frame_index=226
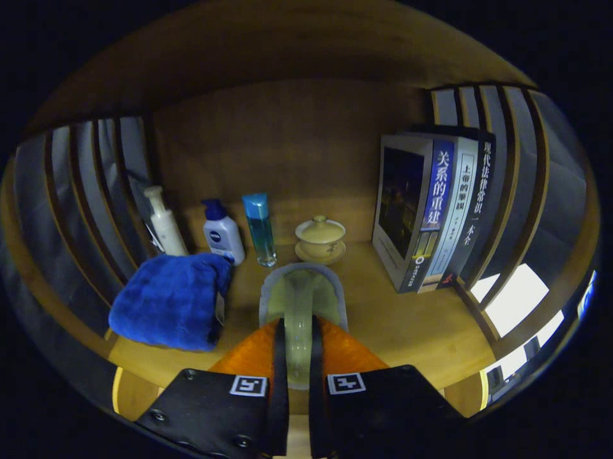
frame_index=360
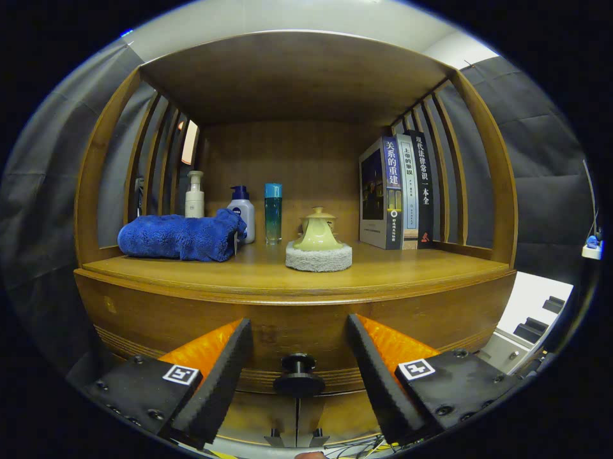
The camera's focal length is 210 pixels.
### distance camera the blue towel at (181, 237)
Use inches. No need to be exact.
About 9 inches.

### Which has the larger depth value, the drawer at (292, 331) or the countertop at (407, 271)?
The countertop.

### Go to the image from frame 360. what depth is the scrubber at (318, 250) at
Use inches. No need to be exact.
About 9 inches.

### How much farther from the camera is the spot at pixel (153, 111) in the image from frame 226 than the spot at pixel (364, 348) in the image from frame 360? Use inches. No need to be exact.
7 inches.

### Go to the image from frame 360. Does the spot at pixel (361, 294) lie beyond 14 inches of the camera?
No.

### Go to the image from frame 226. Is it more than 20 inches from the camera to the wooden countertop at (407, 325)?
No.

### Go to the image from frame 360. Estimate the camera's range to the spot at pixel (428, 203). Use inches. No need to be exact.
About 14 inches.

